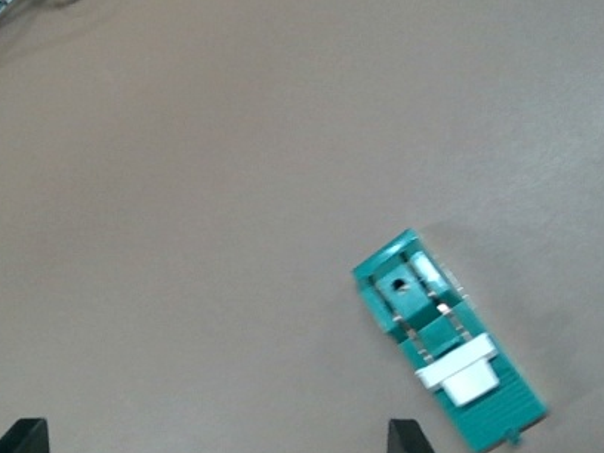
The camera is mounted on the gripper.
Operator: Please report the distance between the lens and point (x=409, y=267). I need it in centimeters. No need to be exact. Say it as you would aloud.
Robot: thirty-one centimetres
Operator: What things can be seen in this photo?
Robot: There is a teal plastic item with a white piece and metal strips, two dark gripper tips at the bottom edge, part of something in the top left corner, and a plain greyish surface.
Operator: Which has the larger distance to the camera, the point seen at (x=447, y=342) or point (x=271, y=292)?
Robot: point (x=271, y=292)
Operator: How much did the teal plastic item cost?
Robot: The photo can't show what it cost, so I can't tell.
Operator: Could you check which is nearer to the camera, point (x=274, y=302) or point (x=128, y=108)?
Robot: point (x=274, y=302)
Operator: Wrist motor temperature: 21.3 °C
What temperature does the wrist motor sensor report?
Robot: The wrist motor sensor reports 21.3 °C.
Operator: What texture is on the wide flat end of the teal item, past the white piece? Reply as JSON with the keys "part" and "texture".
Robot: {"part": "wide flat end", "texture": "ridged"}
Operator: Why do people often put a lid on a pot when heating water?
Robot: A lid keeps heat and steam in, so the water boils sooner.
